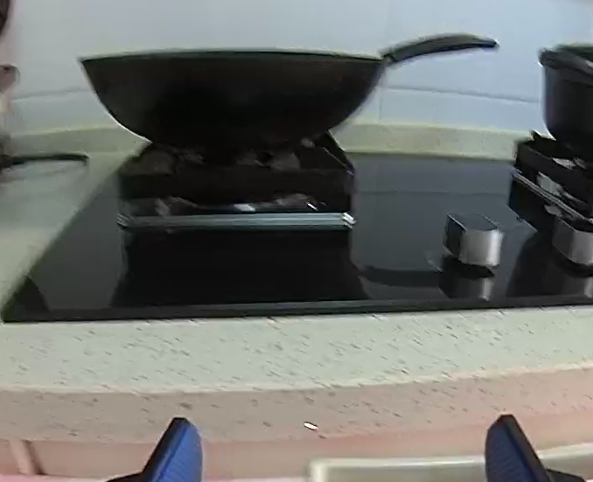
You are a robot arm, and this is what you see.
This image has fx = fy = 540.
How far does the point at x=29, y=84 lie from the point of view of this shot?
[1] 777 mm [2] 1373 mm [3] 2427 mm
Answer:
1
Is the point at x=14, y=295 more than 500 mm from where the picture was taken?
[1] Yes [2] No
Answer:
2
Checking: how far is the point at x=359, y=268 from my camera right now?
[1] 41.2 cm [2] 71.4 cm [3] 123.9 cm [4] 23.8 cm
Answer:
1
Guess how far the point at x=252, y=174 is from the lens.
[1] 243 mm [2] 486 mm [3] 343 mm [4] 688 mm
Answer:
2
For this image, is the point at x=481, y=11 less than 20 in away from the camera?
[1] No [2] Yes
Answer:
1
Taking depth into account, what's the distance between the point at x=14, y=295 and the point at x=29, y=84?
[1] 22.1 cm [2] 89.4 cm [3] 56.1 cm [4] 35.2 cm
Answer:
3
